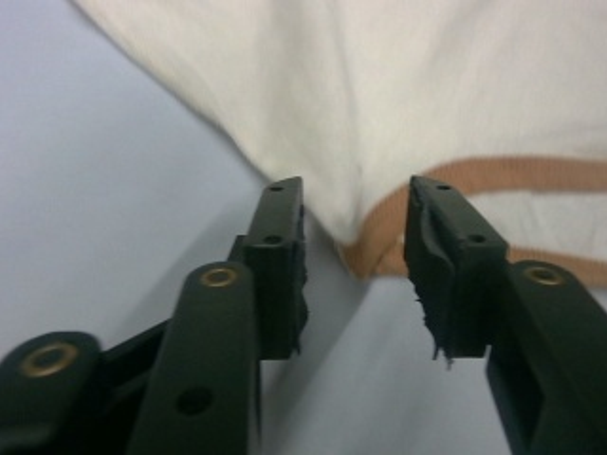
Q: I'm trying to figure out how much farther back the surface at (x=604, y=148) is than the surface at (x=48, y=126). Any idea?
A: Approximately 0.054 m.
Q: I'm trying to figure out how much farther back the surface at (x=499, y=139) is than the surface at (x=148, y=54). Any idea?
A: Approximately 0.025 m.
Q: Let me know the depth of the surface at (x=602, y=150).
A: 0.171 m from the camera.
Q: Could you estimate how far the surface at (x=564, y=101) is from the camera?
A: Approximately 0.167 m.
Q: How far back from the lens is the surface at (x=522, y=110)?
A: It's about 0.160 m away.
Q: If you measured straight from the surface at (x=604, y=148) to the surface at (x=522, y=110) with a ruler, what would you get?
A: The distance is about 0.046 m.
